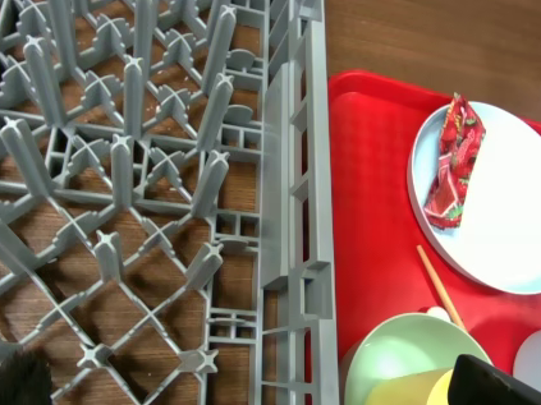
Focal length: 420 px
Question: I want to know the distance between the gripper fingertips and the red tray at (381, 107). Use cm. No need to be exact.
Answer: About 35 cm straight-line.

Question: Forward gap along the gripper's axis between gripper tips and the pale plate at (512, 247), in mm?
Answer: 258 mm ahead.

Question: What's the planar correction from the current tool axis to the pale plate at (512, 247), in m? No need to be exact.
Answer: It's 0.24 m to the right and 0.11 m down in the gripper's frame.

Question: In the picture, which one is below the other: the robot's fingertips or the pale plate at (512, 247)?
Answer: The robot's fingertips appear below the pale plate at (512, 247) in the picture.

